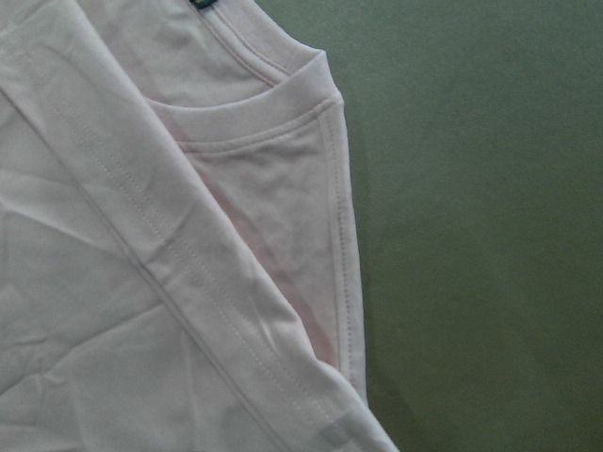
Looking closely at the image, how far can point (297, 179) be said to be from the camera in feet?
0.618

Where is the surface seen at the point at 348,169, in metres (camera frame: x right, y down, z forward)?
(0.019, -0.024, 0.187)

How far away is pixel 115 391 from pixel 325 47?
0.174 meters

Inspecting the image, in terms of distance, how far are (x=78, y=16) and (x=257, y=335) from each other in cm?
16.6

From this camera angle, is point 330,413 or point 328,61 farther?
point 328,61

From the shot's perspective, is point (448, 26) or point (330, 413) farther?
point (448, 26)

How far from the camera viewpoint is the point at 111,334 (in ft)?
0.609

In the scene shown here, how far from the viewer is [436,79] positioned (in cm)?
18.9

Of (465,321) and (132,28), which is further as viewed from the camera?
(132,28)

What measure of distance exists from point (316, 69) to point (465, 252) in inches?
3.98

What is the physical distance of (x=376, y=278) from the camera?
18.3cm

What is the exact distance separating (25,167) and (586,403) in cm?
25.8

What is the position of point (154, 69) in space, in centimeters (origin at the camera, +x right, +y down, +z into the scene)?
(-6.8, -7.1, 20.0)

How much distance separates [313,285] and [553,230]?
0.101m

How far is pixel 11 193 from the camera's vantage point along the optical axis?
0.197m

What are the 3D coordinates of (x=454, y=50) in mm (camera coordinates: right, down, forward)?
(66, -76, 190)

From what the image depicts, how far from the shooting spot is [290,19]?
198mm

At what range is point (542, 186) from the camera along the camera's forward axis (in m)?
0.181

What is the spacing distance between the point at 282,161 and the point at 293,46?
0.171 ft

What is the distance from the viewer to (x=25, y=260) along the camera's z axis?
0.634 ft

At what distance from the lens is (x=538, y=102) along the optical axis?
18.4cm
